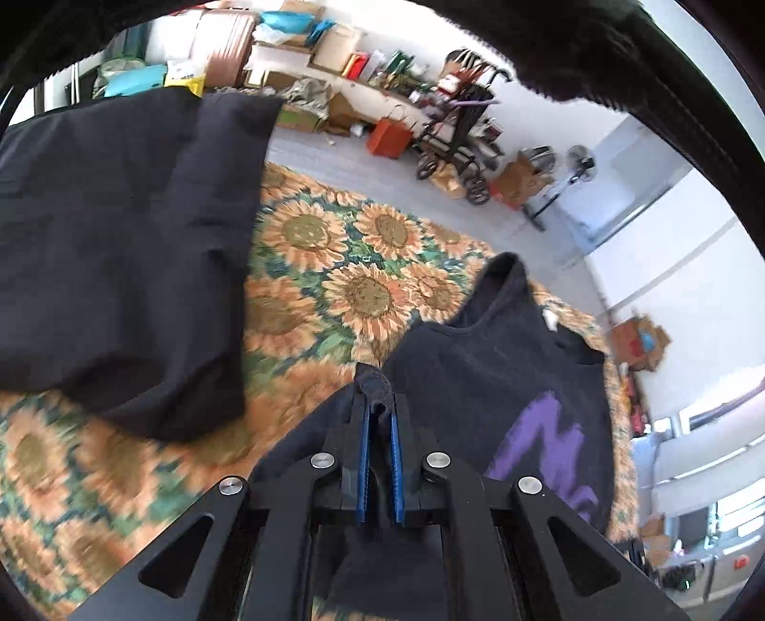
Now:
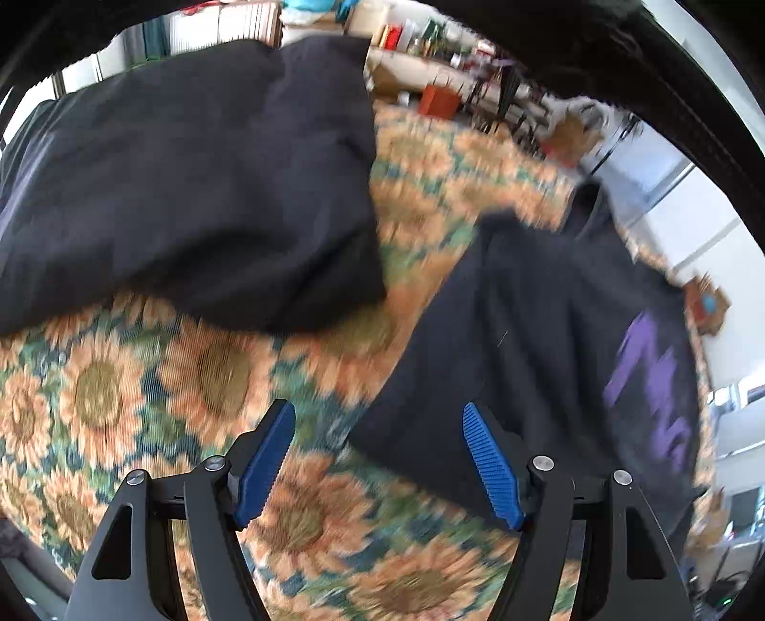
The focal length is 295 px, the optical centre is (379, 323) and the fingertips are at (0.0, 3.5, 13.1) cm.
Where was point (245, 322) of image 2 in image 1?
[132, 430]
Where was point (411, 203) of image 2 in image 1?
[286, 304]
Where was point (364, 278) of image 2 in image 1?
[220, 403]
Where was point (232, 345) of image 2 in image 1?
[128, 439]
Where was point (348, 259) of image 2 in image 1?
[205, 387]
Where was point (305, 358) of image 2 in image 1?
[181, 462]
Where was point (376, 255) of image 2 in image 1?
[238, 369]
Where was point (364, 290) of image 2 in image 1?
[223, 411]
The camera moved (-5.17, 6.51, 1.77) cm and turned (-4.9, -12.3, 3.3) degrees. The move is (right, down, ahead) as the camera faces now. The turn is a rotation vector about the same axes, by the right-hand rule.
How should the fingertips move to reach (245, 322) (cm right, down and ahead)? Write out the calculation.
In image 1: (132, 430)
Lens distortion: too large to triangulate
Estimated depth ≈ 15.5 cm
Right of the camera ≈ -7.6 cm
Down from the camera ≈ -0.1 cm
Offset = (right, down, depth) − fingertips = (-7.6, -0.1, 15.5) − (0.0, 3.5, 13.1) = (-7.6, -3.6, 2.4) cm
Between the fingers? no
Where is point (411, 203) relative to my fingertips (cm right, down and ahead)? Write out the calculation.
In image 1: (286, 304)
Lens distortion: too large to triangulate
Estimated depth ≈ 22.5 cm
Right of the camera ≈ 2.6 cm
Down from the camera ≈ -9.8 cm
Offset = (right, down, depth) − fingertips = (2.6, -9.8, 22.5) − (0.0, 3.5, 13.1) = (2.6, -13.3, 9.4) cm
Between the fingers? no
